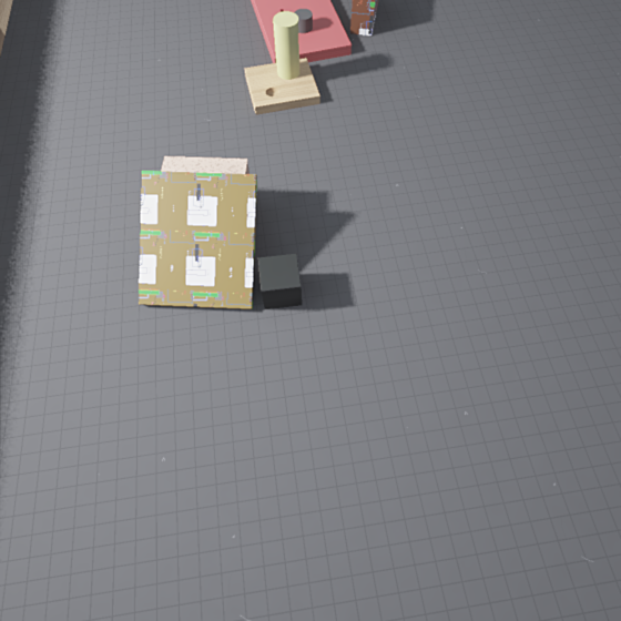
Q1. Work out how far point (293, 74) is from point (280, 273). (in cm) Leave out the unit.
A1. 30

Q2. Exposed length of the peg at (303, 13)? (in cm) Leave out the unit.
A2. 2

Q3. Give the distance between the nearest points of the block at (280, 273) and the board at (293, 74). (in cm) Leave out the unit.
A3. 23

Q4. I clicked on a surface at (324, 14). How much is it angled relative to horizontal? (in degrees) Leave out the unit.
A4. 0

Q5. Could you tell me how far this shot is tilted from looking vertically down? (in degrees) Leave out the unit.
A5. 28

